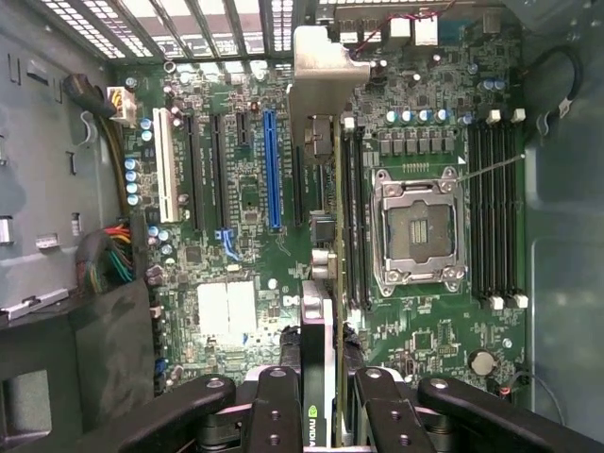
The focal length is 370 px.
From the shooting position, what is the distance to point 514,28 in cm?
29.6

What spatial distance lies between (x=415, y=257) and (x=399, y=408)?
22.7 centimetres

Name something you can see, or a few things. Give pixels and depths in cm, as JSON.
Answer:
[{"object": "motherboard", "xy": [247, 202], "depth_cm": 29.6}, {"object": "gpu", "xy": [318, 373], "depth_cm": 13.2}, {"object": "processor socket", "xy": [417, 231], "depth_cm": 30.1}]

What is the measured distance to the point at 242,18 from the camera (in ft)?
0.750

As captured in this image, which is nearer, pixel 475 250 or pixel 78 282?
pixel 78 282

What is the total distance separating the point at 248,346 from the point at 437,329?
0.158m

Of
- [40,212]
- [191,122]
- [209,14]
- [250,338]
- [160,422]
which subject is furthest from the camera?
[250,338]

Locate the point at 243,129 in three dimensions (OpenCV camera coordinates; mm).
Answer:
(-45, -78, 286)

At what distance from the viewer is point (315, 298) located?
0.141 m

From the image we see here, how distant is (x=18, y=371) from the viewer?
16.3 cm

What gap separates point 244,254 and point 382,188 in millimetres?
122

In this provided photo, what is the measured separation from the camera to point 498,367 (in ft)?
1.019

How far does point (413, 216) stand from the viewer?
0.984ft

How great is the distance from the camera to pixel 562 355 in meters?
0.274

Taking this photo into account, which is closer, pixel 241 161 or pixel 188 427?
pixel 188 427

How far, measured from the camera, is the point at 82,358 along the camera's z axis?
0.187 m

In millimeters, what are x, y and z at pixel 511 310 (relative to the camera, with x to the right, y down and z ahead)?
(178, 68, 312)

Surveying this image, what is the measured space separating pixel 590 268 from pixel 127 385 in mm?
313
